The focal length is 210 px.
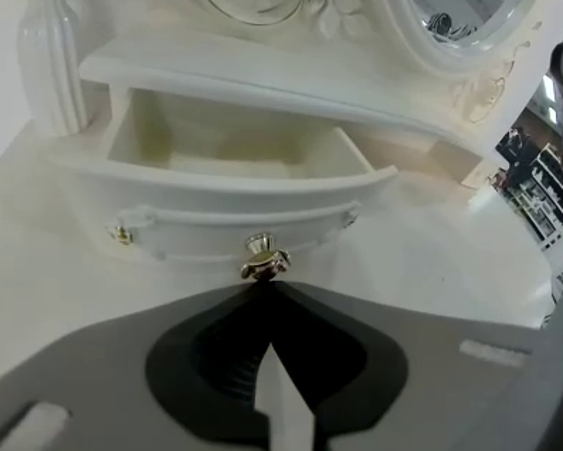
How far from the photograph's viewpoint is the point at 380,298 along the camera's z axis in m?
0.152

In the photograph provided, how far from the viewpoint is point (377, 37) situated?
0.608 ft

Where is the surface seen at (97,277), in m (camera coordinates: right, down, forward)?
(-0.098, 0.033, 0.095)

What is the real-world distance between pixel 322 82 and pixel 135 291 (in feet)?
0.593

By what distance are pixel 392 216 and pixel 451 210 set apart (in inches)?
6.14

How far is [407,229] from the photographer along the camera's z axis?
213mm

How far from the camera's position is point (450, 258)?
210 mm

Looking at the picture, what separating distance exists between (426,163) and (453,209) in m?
0.108

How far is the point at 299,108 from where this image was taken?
0.109 meters

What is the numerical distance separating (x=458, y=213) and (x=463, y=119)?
0.828 feet

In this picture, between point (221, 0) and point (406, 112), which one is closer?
point (221, 0)

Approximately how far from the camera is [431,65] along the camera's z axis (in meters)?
0.222

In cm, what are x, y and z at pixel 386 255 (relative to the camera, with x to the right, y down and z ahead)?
(9.0, 2.8, 17.8)

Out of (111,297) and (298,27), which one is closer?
(111,297)

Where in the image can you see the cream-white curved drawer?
[234, 214]

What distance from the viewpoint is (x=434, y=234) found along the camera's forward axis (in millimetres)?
226

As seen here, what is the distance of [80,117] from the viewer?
12.5cm

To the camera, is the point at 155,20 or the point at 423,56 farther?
the point at 423,56
